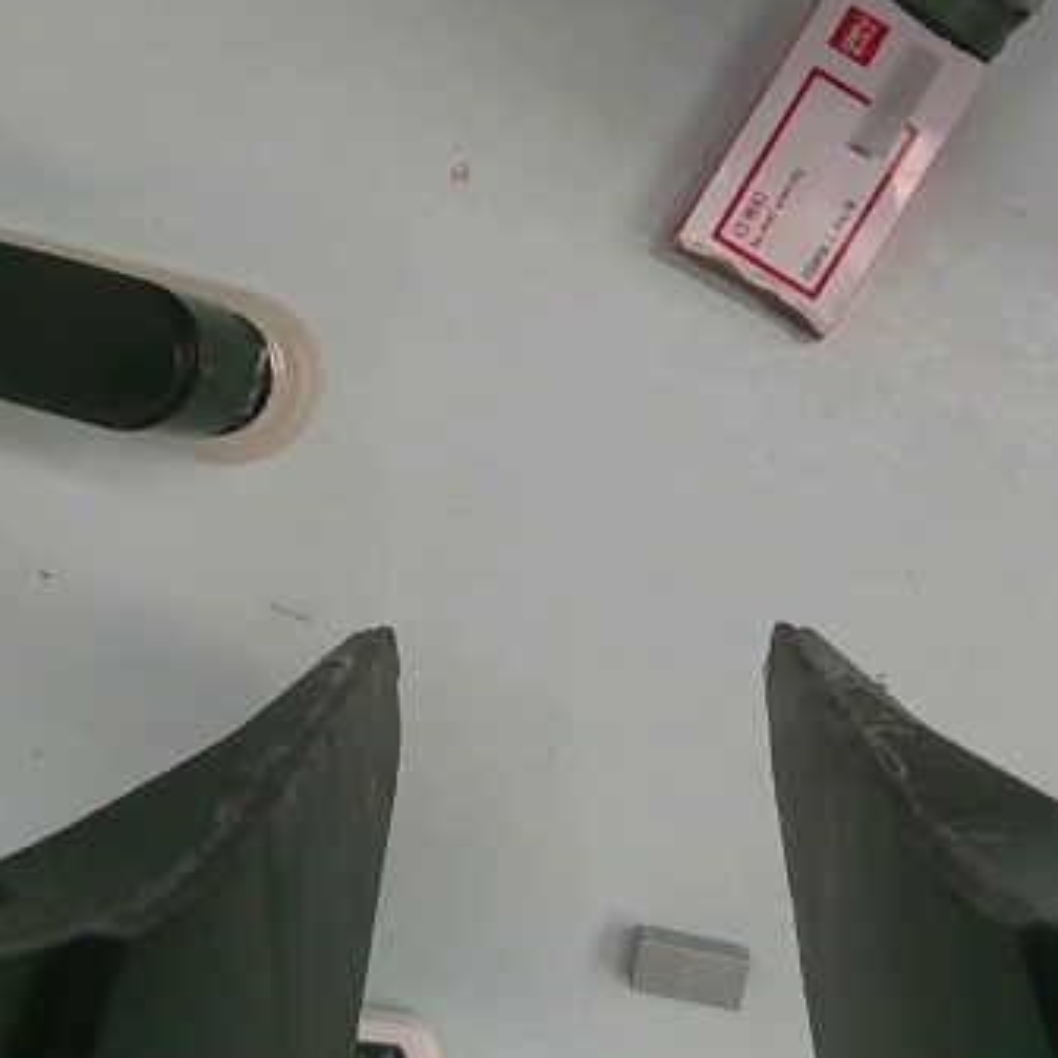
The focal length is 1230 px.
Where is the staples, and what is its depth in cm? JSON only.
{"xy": [691, 965], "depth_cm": 28.3}
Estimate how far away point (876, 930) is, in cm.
9.5
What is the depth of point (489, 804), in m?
0.281
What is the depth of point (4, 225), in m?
0.270
